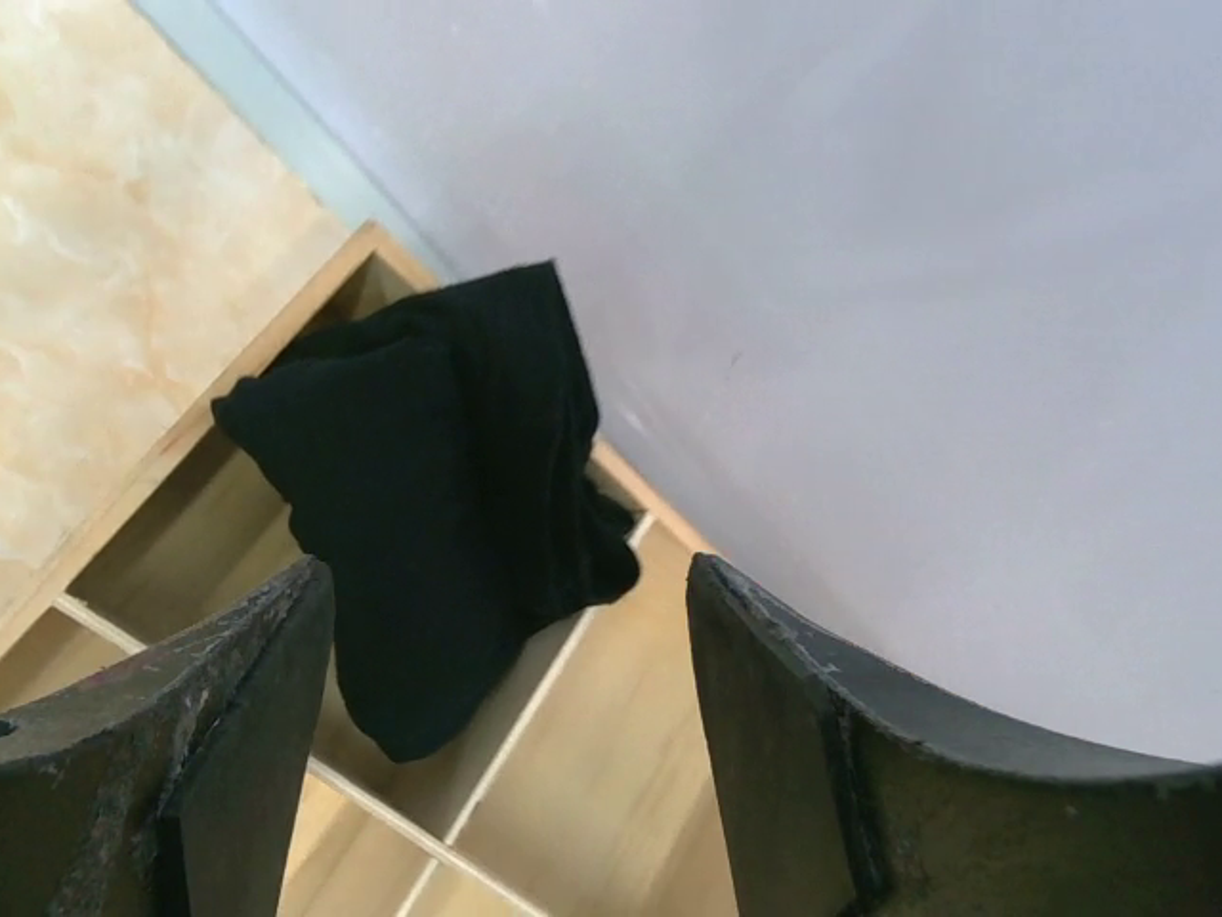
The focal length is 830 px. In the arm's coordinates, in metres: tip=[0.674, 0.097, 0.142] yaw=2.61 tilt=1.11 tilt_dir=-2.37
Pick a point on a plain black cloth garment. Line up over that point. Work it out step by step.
Plain black cloth garment: pixel (417, 421)
Spot straight below the gripper: (404, 584)
Offset right in the image ≈ -0.001 m
Offset up in the image ≈ 0.038 m
Image right, in the arm's axes = (cos(yaw), sin(yaw)) = (cos(2.61), sin(2.61)) = (-0.862, 0.507)
Image up, in the arm's axes = (-sin(yaw), cos(yaw)) = (-0.507, -0.862)
Move = offset right * image right + offset up * image up = -0.001 * (-0.862, 0.507) + 0.038 * (-0.507, -0.862) = (-0.018, -0.033) m
New position = tip + move = (0.674, 0.097) + (-0.018, -0.033) = (0.656, 0.064) m
Distance to move = sqrt((-0.018)^2 + (-0.033)^2) = 0.038 m
Already lined up (within 0.02 m)? 0.038 >= 0.02, so no
